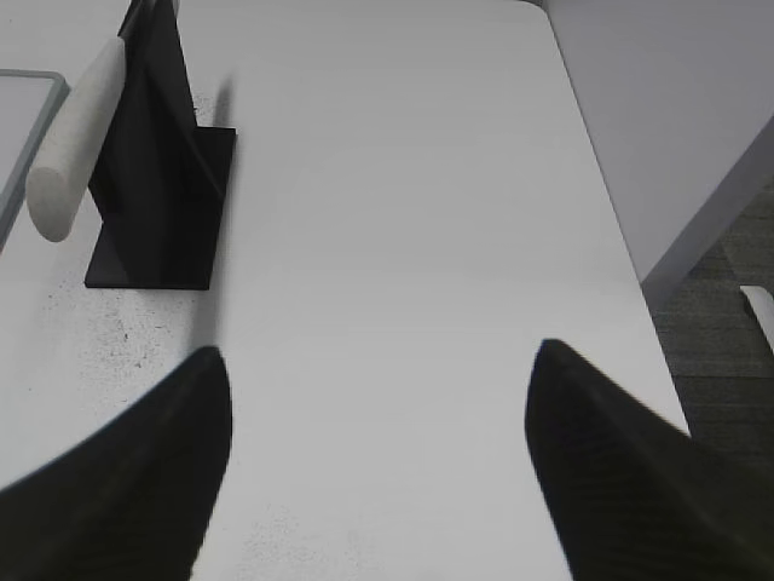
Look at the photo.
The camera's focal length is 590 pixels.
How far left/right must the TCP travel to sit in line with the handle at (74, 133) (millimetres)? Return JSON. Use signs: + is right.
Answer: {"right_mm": -134}
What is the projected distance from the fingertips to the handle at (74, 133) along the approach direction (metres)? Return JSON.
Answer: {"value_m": 0.171}
